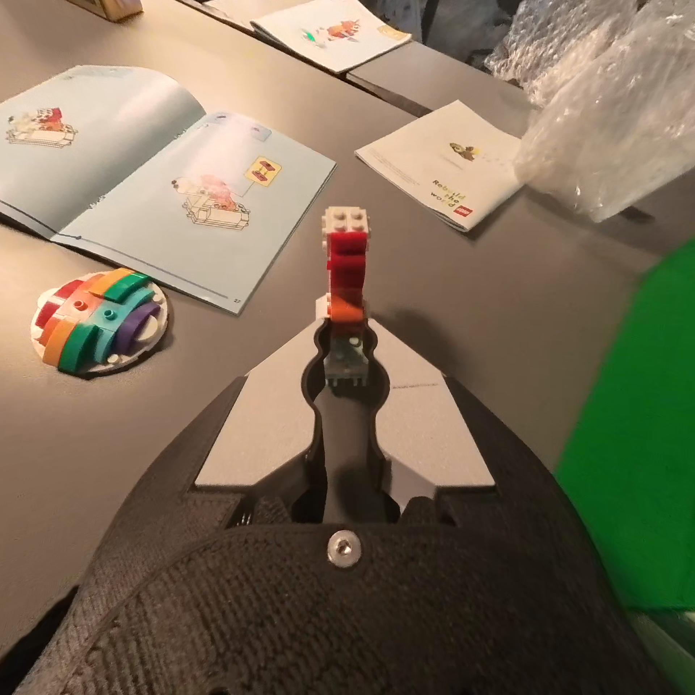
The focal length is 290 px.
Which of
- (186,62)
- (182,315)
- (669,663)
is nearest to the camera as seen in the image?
(669,663)

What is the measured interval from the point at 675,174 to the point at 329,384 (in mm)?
291

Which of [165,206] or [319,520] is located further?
[165,206]

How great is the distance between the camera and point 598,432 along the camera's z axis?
15.3 cm

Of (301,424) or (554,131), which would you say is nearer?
(301,424)

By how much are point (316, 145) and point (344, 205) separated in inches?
3.06

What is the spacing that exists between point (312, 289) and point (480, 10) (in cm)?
439.7

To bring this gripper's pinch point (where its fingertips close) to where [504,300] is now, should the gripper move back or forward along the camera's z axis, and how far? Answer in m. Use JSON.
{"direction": "forward", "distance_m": 0.060}

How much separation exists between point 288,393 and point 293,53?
426mm

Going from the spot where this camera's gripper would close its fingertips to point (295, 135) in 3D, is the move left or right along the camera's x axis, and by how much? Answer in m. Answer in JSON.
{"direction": "left", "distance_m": 0.046}

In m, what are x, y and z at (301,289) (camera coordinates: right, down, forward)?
(-0.030, -0.038, 0.191)

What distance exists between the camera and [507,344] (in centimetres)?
19.7

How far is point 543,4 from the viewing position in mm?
306

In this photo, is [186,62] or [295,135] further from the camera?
[186,62]

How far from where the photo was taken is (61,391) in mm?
144

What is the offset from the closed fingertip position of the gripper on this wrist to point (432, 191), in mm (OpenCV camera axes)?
(74, -122, 101)

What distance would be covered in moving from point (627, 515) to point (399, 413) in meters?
0.09

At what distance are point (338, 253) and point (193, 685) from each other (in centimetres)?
12.8

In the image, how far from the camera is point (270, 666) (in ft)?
0.13

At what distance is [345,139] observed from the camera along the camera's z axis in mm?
272

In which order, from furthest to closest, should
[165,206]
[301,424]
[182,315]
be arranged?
1. [165,206]
2. [182,315]
3. [301,424]

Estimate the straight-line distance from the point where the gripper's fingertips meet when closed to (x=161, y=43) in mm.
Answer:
378

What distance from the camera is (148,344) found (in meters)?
0.16

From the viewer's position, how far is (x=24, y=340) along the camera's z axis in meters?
0.15

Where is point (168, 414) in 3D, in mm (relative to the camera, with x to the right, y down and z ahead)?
(-90, 34, 146)

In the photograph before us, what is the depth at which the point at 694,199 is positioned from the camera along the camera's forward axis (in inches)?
12.57

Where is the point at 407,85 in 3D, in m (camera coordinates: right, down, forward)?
(0.069, -0.302, 0.336)
